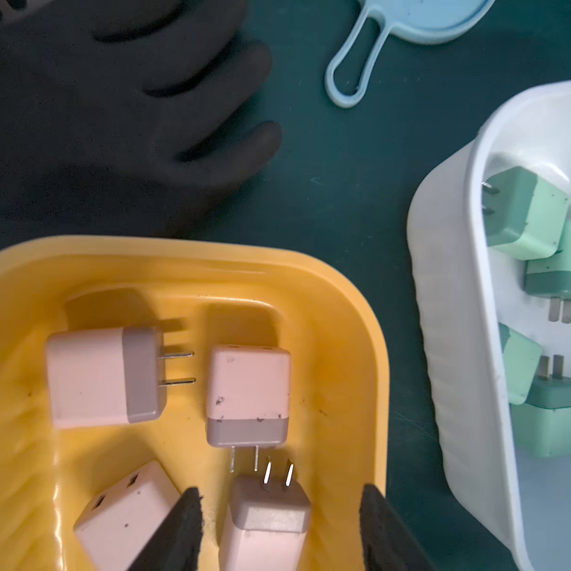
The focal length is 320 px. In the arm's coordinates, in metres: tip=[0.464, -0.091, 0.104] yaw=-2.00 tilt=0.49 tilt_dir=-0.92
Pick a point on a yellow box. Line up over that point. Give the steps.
Yellow box: at (126, 253)
Spot straight below the gripper: (250, 408)
Error right in the picture ≈ -0.047 m
Error up in the picture ≈ 0.067 m
Picture right, in the arm's axes = (cos(yaw), sin(yaw)) = (cos(-2.00), sin(-2.00)) = (-0.416, -0.909)
Picture up, in the arm's axes = (-sin(yaw), cos(yaw)) = (0.909, -0.416)
Move = error right × picture right + error up × picture up = -0.047 × (-0.416, -0.909) + 0.067 × (0.909, -0.416) = (0.080, 0.015) m
New position = tip + move = (0.464, -0.091) + (0.080, 0.015) = (0.544, -0.076) m
Distance to move = √(0.080² + 0.015²) = 0.081 m
Lined up before moving (within 0.02 m)? 0.081 ≥ 0.02, so no
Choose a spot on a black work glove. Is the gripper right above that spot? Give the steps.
Black work glove: at (52, 124)
Spot straight below the gripper: (250, 408)
Error right in the picture ≈ -0.079 m
Error up in the picture ≈ 0.118 m
Picture right, in the arm's axes = (cos(yaw), sin(yaw)) = (cos(-2.00), sin(-2.00)) = (-0.416, -0.909)
Picture up, in the arm's axes = (-sin(yaw), cos(yaw)) = (0.909, -0.416)
Move = error right × picture right + error up × picture up = -0.079 × (-0.416, -0.909) + 0.118 × (0.909, -0.416) = (0.140, 0.023) m
New position = tip + move = (0.464, -0.091) + (0.140, 0.023) = (0.604, -0.068) m
Distance to move = √(0.140² + 0.023²) = 0.142 m
Lined up (within 0.02 m)? 0.142 ≥ 0.02, so no
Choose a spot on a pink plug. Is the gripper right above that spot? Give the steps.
Pink plug: at (264, 529)
Spot straight below the gripper: (250, 408)
Error right in the picture ≈ 0.006 m
Error up in the picture ≈ -0.059 m
Picture right, in the arm's axes = (cos(yaw), sin(yaw)) = (cos(-2.00), sin(-2.00)) = (-0.416, -0.909)
Picture up, in the arm's axes = (-sin(yaw), cos(yaw)) = (0.909, -0.416)
Move = error right × picture right + error up × picture up = 0.006 × (-0.416, -0.909) + (-0.059) × (0.909, -0.416) = (-0.056, 0.019) m
New position = tip + move = (0.464, -0.091) + (-0.056, 0.019) = (0.408, -0.072) m
Distance to move = √((-0.056)² + 0.019²) = 0.059 m
Lined up (within 0.02 m)? 0.059 ≥ 0.02, so no
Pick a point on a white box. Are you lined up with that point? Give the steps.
White box: at (447, 296)
Spot straight below the gripper: (250, 408)
Error right in the picture ≈ 0.100 m
Error up in the picture ≈ 0.051 m
Picture right, in the arm's axes = (cos(yaw), sin(yaw)) = (cos(-2.00), sin(-2.00)) = (-0.416, -0.909)
Picture up, in the arm's axes = (-sin(yaw), cos(yaw)) = (0.909, -0.416)
Move = error right × picture right + error up × picture up = 0.100 × (-0.416, -0.909) + 0.051 × (0.909, -0.416) = (0.005, -0.112) m
New position = tip + move = (0.464, -0.091) + (0.005, -0.112) = (0.469, -0.203) m
Distance to move = √(0.005² + (-0.112)²) = 0.112 m
Lined up (within 0.02 m)? 0.112 ≥ 0.02, so no
